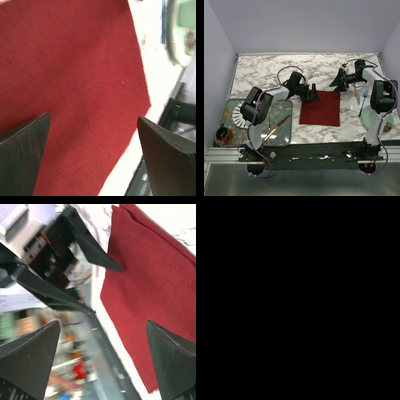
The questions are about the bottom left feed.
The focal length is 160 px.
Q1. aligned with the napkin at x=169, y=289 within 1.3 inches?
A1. no

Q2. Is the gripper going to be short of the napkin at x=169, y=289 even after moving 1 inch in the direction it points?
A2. yes

